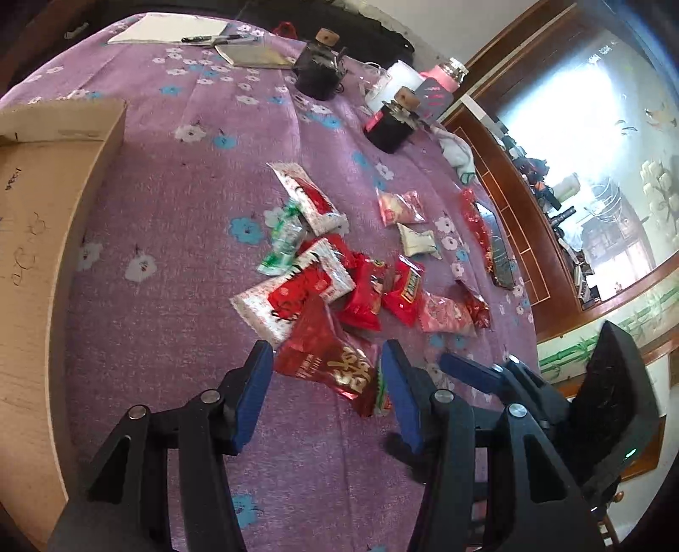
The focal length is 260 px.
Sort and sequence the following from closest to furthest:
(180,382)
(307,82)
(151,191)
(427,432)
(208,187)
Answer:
(427,432) < (180,382) < (151,191) < (208,187) < (307,82)

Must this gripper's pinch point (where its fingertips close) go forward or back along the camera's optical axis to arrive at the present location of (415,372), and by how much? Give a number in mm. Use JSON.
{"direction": "back", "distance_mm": 39}

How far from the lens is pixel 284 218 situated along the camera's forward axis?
17.3cm

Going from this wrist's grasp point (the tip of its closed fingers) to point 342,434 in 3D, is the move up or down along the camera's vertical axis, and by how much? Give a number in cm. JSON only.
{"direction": "down", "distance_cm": 6.2}

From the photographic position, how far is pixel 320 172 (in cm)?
23.2

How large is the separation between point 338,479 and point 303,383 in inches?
2.66

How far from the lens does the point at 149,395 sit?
0.324 feet

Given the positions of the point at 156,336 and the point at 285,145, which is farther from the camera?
the point at 285,145

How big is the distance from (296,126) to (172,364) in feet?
0.787

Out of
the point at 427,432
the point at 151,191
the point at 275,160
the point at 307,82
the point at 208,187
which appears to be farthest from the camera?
the point at 307,82

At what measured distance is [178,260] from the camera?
0.136 m

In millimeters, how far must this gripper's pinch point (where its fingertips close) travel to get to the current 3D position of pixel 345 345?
21

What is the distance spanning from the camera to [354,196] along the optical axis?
24.2 centimetres

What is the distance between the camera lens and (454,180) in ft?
1.377

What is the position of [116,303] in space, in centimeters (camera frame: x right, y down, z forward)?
(-11.2, 1.3, 10.6)

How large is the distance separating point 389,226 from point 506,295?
277mm

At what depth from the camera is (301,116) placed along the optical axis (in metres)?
0.255

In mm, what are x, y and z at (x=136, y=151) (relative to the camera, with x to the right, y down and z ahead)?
(-143, -96, 141)

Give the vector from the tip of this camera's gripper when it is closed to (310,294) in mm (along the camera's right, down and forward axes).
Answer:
(-9, -26, 26)

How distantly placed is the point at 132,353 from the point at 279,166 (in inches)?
6.72

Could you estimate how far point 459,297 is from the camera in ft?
0.887

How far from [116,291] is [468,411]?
0.551ft

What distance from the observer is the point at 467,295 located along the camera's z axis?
0.254 meters

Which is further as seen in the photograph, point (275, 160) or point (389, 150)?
point (389, 150)

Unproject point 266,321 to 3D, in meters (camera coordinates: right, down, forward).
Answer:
(-0.034, 0.024, 0.145)

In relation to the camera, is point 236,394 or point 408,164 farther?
point 408,164

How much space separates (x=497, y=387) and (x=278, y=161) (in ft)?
0.826
